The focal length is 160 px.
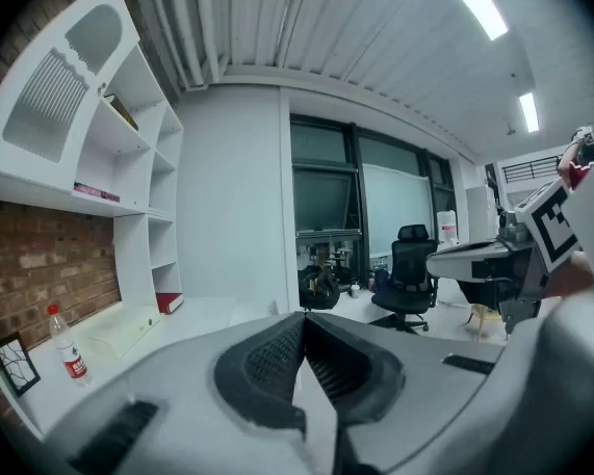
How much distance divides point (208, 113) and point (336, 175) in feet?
5.123

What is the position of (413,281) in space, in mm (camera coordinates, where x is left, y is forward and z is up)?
(-1302, 1483, -496)

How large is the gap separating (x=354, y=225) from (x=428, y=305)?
1223 millimetres

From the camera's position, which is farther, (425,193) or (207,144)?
(425,193)

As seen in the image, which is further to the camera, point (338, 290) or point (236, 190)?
point (338, 290)

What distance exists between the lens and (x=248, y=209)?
49.61 inches

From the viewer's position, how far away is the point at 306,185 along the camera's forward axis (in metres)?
1.757

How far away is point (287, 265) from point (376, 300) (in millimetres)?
912

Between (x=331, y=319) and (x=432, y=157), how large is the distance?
388.9 cm

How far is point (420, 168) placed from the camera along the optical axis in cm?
235.4

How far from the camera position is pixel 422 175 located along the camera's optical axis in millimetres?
2349

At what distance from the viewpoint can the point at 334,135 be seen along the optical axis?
192.1cm

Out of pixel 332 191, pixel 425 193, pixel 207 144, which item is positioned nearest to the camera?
pixel 207 144

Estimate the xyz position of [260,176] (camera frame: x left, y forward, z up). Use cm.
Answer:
(31.5, 128.6, 52.8)

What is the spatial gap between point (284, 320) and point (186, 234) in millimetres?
1373

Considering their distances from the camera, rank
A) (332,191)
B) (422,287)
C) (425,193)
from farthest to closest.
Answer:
(425,193) → (332,191) → (422,287)

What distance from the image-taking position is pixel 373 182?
6.474 ft

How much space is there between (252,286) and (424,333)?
187.7 cm

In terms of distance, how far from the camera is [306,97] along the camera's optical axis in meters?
1.428

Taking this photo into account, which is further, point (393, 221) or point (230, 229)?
point (393, 221)

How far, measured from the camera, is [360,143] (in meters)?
1.957

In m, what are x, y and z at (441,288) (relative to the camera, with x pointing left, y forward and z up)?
(-2.080, 1.718, -0.748)

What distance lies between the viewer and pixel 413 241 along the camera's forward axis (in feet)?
5.216
